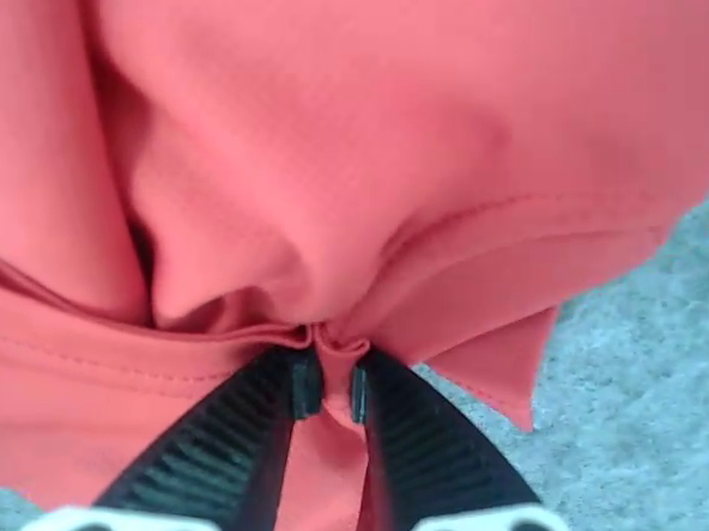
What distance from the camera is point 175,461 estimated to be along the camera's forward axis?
0.09 meters

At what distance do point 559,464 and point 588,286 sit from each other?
66mm

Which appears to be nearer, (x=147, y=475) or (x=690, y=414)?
(x=147, y=475)

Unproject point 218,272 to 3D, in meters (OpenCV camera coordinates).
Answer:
(-0.028, 0.001, 0.113)

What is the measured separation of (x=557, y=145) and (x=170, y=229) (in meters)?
0.08

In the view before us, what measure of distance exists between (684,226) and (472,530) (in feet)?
0.24

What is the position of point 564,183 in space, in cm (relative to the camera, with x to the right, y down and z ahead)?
(4.0, -1.6, 10.1)

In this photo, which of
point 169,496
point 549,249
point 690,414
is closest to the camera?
point 169,496

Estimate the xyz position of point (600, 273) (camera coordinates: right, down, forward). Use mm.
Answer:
(50, 2, 108)

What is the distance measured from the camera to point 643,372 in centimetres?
12.9

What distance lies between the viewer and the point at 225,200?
0.350 ft

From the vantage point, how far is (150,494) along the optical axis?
3.25 inches

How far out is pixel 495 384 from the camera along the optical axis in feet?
0.42

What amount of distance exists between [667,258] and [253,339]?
9.1cm

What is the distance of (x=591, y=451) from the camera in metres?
0.15

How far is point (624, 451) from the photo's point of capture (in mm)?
146

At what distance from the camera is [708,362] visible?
4.97 inches

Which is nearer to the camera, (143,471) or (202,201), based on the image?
(143,471)

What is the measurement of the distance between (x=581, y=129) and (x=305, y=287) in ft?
0.20

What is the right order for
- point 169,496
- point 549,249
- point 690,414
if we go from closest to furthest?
point 169,496 < point 549,249 < point 690,414

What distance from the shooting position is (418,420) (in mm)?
100

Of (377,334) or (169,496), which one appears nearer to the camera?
(169,496)
